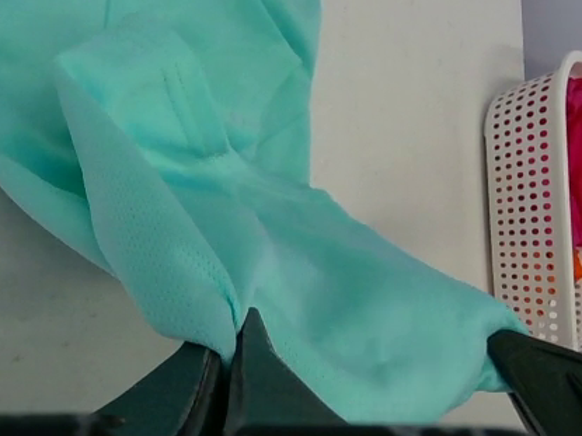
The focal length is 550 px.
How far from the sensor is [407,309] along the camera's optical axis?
236mm

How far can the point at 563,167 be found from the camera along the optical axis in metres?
0.524

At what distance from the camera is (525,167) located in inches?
21.91

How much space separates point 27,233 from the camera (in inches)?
10.20

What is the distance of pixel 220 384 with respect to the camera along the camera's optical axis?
9.4 centimetres

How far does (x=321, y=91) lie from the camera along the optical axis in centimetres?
42.4

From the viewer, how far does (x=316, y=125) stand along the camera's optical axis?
1.365ft

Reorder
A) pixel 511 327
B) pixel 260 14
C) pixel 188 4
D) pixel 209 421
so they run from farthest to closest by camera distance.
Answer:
pixel 260 14 > pixel 188 4 > pixel 511 327 > pixel 209 421

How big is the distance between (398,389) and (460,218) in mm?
376

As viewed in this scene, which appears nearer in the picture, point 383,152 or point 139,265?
point 139,265

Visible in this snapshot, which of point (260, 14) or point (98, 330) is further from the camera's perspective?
point (260, 14)

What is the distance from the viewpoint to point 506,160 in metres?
0.573

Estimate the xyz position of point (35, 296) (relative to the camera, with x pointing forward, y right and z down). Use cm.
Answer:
(25.9, -12.4, 3.8)

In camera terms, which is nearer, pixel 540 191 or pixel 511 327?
pixel 511 327

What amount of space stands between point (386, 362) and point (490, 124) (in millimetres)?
437

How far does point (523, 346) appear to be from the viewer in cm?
25.4

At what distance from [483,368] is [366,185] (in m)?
0.224

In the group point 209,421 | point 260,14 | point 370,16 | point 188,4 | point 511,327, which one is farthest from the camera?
point 370,16

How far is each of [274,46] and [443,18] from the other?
0.855ft

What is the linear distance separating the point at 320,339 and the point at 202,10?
22.4 centimetres

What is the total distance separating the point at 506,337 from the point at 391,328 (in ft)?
0.212

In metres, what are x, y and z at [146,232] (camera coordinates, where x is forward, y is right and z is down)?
(0.139, -0.037, 0.004)

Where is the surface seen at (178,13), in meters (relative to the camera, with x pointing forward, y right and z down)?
(0.325, -0.066, -0.119)
